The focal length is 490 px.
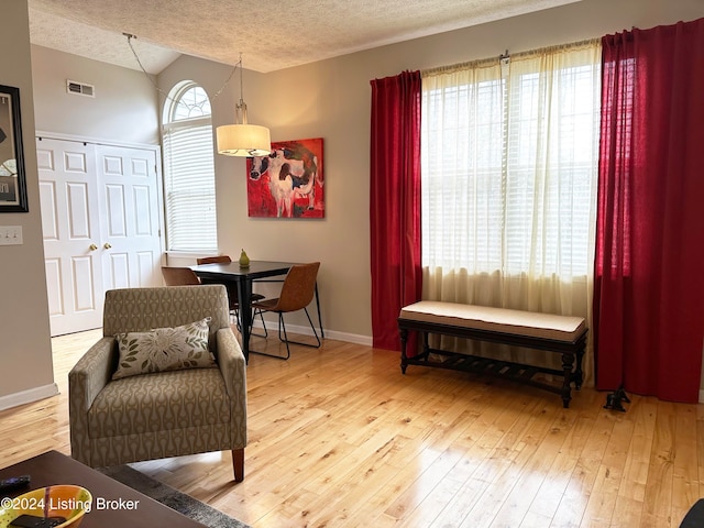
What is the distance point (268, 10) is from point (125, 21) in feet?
3.54

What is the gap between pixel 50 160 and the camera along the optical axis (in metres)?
5.00

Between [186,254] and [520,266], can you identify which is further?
[186,254]

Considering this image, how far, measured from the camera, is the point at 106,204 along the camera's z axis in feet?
18.1

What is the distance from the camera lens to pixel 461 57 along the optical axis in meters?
3.82

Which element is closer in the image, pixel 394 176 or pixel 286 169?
pixel 394 176

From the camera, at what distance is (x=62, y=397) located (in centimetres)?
337

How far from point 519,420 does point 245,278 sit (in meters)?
2.29

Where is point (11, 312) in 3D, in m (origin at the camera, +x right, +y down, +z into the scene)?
(-2.21, 0.32, 3.20)

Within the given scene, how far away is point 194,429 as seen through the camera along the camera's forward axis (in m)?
2.13

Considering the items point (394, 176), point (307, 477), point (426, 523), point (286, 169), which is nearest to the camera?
point (426, 523)

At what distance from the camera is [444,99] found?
385 cm

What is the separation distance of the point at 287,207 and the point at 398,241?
134cm

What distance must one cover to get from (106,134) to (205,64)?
135 cm

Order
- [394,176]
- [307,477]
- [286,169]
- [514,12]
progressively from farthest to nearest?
1. [286,169]
2. [394,176]
3. [514,12]
4. [307,477]

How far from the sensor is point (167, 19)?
3557 mm

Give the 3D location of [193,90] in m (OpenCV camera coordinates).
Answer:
(-1.85, -2.01, 5.74)

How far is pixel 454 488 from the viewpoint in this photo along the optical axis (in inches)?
86.5

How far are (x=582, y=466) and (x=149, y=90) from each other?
19.2 feet

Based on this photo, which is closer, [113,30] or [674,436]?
[674,436]

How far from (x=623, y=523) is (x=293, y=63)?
434 cm

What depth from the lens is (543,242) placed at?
348 cm

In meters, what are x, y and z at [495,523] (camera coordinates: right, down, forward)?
(0.57, 1.02, 1.95)
